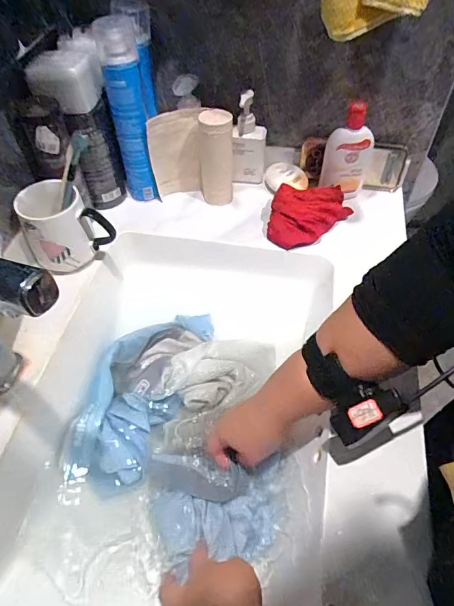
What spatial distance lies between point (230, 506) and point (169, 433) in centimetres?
12.0

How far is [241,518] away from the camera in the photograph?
1.588 ft

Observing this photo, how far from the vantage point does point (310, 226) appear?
0.637 m

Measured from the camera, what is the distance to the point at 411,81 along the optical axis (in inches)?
23.91

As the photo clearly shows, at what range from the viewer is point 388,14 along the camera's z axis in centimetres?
44.5

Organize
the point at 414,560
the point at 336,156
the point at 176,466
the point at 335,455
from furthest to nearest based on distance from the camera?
1. the point at 336,156
2. the point at 176,466
3. the point at 335,455
4. the point at 414,560

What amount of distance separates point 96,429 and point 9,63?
1.458 feet

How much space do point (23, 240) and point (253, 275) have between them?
34.8 cm

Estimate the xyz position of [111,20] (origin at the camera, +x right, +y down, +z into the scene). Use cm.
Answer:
(-14.2, -34.4, 52.4)

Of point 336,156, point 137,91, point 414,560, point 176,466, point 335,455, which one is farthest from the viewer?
point 336,156

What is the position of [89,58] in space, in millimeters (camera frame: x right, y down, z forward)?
(-175, -312, 547)

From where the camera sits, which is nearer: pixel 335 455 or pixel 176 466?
pixel 335 455

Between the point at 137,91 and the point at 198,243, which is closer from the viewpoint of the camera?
the point at 137,91

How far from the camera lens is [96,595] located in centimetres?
44.4

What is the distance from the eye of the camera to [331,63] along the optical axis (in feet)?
1.985

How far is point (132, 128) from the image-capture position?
611 millimetres

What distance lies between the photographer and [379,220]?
739mm

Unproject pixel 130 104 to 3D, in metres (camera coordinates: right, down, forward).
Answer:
(-0.133, -0.273, 0.589)

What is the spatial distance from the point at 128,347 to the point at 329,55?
1.639ft

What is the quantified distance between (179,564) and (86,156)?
1.770ft

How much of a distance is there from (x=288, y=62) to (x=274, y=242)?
26.0 cm

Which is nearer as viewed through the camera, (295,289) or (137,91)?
(137,91)

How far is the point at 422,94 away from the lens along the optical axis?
619 millimetres
